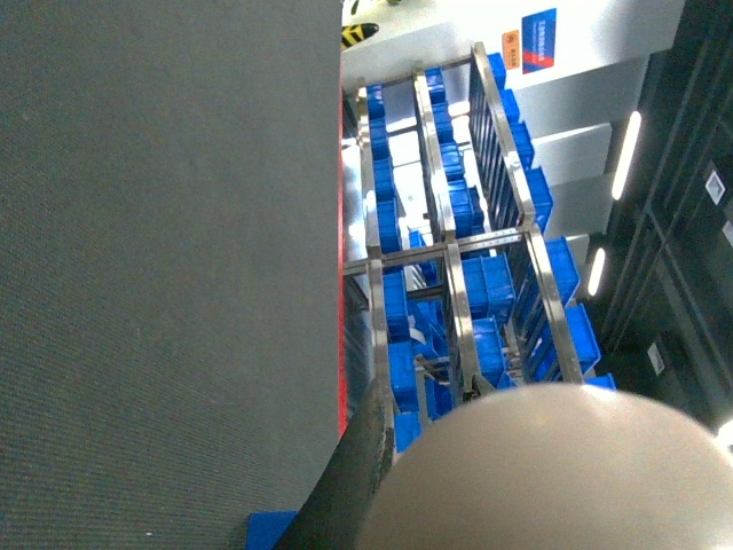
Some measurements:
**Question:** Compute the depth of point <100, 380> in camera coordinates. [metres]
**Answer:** 0.238

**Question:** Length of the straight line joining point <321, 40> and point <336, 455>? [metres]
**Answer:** 0.948

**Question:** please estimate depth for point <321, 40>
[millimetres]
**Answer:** 881

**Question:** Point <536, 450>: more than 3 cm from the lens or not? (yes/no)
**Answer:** Yes.

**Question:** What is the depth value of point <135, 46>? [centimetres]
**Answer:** 32.2

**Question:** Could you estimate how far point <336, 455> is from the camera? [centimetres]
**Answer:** 8.5

